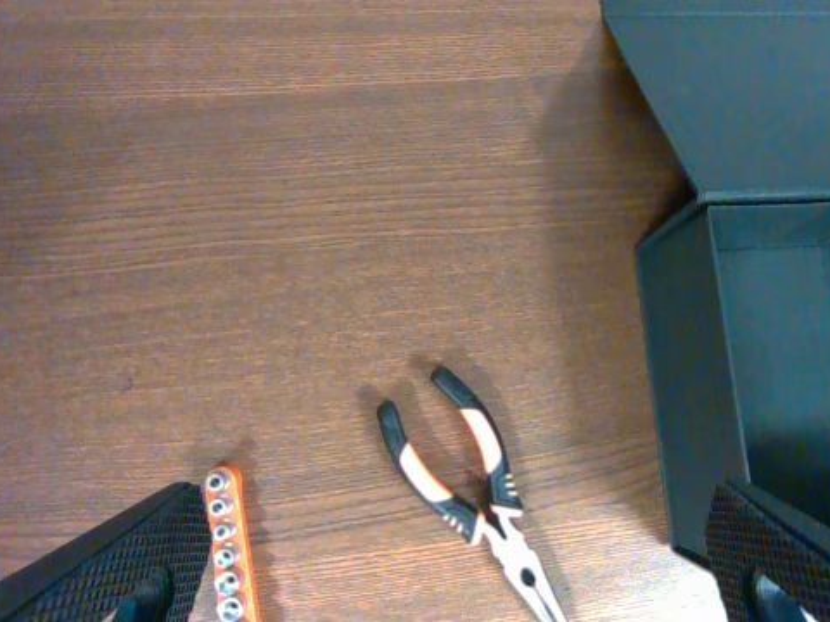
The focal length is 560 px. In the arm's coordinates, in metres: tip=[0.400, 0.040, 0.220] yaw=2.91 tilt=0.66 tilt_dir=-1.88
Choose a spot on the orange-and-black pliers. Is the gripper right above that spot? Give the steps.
Orange-and-black pliers: at (478, 526)
Going straight down, the gripper lands at: (433, 451)
Error right in the image ≈ 0.024 m
Error up in the image ≈ -0.037 m
Image right, in the arm's axes = (cos(yaw), sin(yaw)) = (cos(2.91), sin(2.91)) = (-0.973, 0.230)
Image up, in the arm's axes = (-sin(yaw), cos(yaw)) = (-0.230, -0.973)
Move = error right * image right + error up * image up = 0.024 * (-0.973, 0.230) + (-0.037) * (-0.230, -0.973) = (-0.015, 0.042) m
New position = tip + move = (0.400, 0.040) + (-0.015, 0.042) = (0.385, 0.082) m
Distance to move = sqrt((-0.015)^2 + 0.042^2) = 0.045 m
Lined up (within 0.02 m)? 0.045 >= 0.02, so no
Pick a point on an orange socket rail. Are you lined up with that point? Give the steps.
Orange socket rail: at (223, 493)
Going straight down, the gripper lands at: (433, 451)
Error right in the image ≈ -0.112 m
Error up in the image ≈ -0.022 m
Image right, in the arm's axes = (cos(yaw), sin(yaw)) = (cos(2.91), sin(2.91)) = (-0.973, 0.230)
Image up, in the arm's axes = (-sin(yaw), cos(yaw)) = (-0.230, -0.973)
Move = error right * image right + error up * image up = -0.112 * (-0.973, 0.230) + (-0.022) * (-0.230, -0.973) = (0.114, -0.004) m
New position = tip + move = (0.400, 0.040) + (0.114, -0.004) = (0.514, 0.036) m
Distance to move = sqrt(0.114^2 + (-0.004)^2) = 0.114 m
Lined up (within 0.02 m)? 0.114 >= 0.02, so no
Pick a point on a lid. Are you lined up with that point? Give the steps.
Lid: at (811, 113)
Going straight down, the gripper lands at: (433, 451)
Error right in the image ≈ 0.211 m
Error up in the image ≈ 0.193 m
Image right, in the arm's axes = (cos(yaw), sin(yaw)) = (cos(2.91), sin(2.91)) = (-0.973, 0.230)
Image up, in the arm's axes = (-sin(yaw), cos(yaw)) = (-0.230, -0.973)
Move = error right * image right + error up * image up = 0.211 * (-0.973, 0.230) + 0.193 * (-0.230, -0.973) = (-0.250, -0.139) m
New position = tip + move = (0.400, 0.040) + (-0.250, -0.139) = (0.150, -0.099) m
Distance to move = sqrt((-0.250)^2 + (-0.139)^2) = 0.286 m
Lined up (within 0.02 m)? 0.286 >= 0.02, so no
